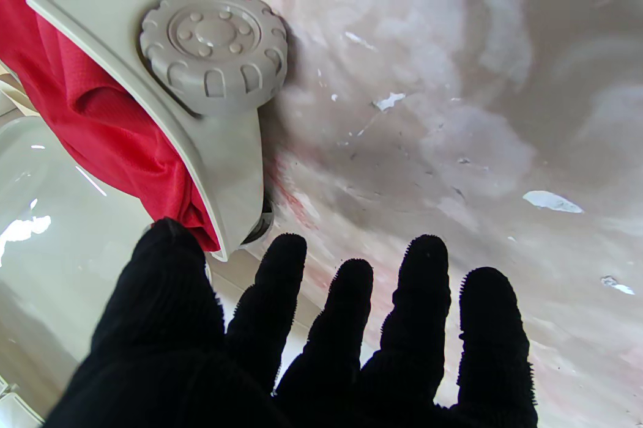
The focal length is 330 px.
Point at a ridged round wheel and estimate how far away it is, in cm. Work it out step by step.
Position in the image: (211, 40)
Edge pixels: (145, 57), (286, 57)
Size in the image = 286 - 145 = 141 px
Physical size ≈ 5.4 cm
Depth = focal length × physical size / size in the image = 330 × 5.4 / 141 = 12.6 cm
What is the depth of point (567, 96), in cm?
9.4
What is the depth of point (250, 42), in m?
0.134
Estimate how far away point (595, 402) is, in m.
0.185
